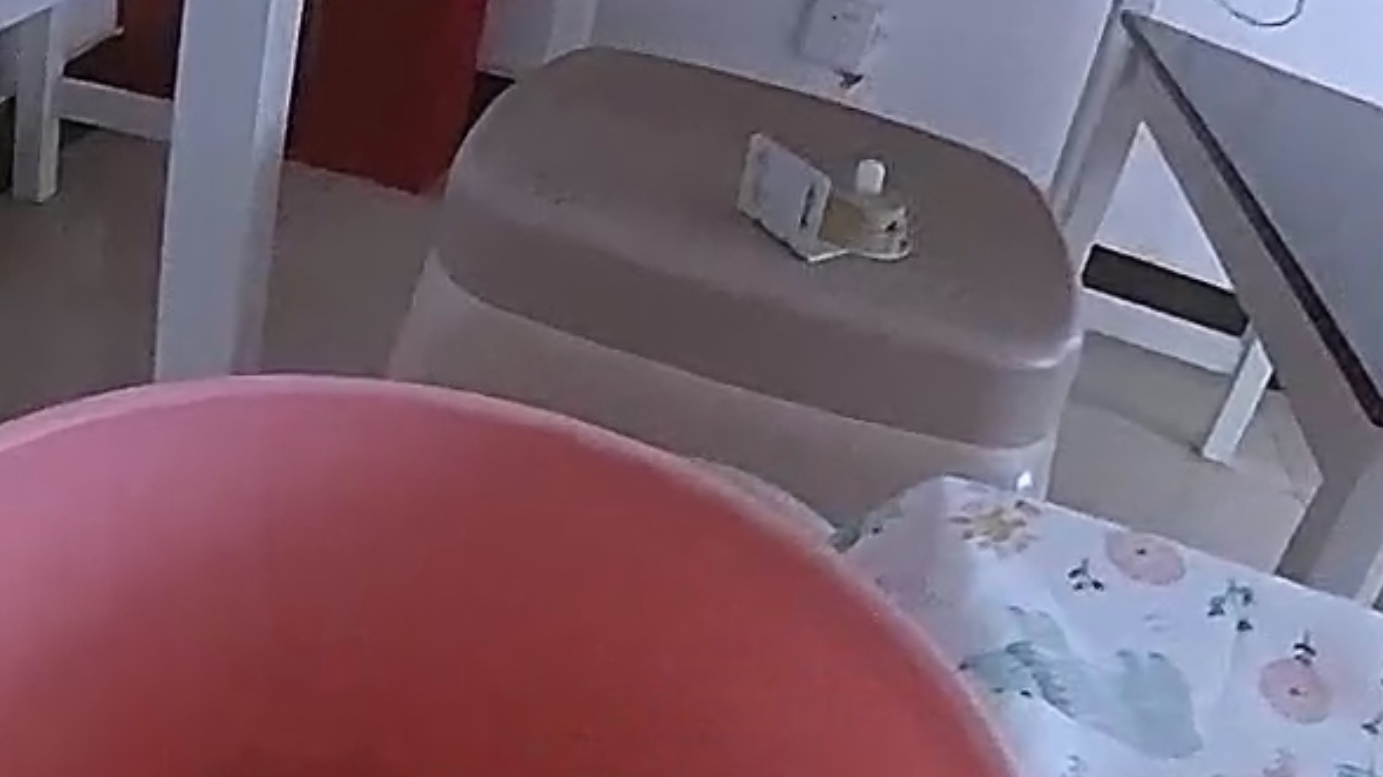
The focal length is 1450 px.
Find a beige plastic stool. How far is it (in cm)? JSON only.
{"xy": [597, 273], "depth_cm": 53.6}
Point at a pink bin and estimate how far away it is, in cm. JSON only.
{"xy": [50, 761], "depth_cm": 29.6}
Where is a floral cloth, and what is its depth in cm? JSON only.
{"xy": [1236, 750], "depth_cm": 32.7}
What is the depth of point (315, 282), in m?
1.432
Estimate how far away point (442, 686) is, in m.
0.331
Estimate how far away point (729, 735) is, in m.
0.300
